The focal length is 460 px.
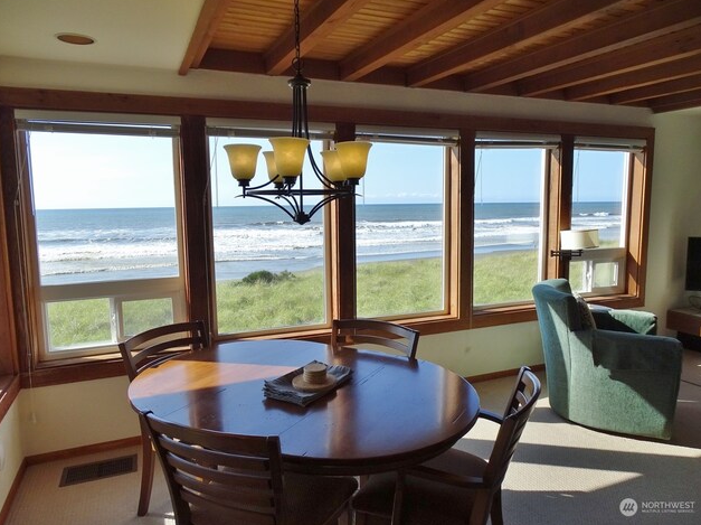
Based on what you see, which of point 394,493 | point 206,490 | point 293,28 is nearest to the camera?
point 206,490

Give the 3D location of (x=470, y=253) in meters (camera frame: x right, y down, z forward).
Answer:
(0.98, -0.07, 3.79)

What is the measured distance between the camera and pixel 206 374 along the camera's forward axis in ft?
6.73

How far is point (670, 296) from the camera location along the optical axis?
4.79 m

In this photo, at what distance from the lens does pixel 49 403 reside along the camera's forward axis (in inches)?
109

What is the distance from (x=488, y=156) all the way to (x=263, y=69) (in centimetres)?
194

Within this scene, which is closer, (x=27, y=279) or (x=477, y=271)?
(x=27, y=279)

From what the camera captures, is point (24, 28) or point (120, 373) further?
point (120, 373)

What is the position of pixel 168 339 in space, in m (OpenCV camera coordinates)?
(-1.20, 0.51, 3.06)

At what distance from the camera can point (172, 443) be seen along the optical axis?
54.6 inches

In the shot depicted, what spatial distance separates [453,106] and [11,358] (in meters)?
3.42

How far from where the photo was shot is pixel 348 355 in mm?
2317

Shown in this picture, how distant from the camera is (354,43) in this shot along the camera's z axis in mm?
2789

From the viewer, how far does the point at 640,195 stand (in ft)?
14.6

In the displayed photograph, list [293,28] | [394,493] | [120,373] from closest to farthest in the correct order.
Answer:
[394,493]
[293,28]
[120,373]

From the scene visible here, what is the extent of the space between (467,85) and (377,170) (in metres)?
0.95

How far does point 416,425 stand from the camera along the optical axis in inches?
61.4

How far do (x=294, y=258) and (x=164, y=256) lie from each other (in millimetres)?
896

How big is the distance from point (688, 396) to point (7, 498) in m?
4.53

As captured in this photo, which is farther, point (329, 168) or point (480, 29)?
point (480, 29)

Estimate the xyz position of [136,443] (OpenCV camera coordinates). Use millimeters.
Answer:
(-1375, 1166, 2979)

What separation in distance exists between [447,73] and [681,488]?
9.08ft

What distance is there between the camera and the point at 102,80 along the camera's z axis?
2731 mm
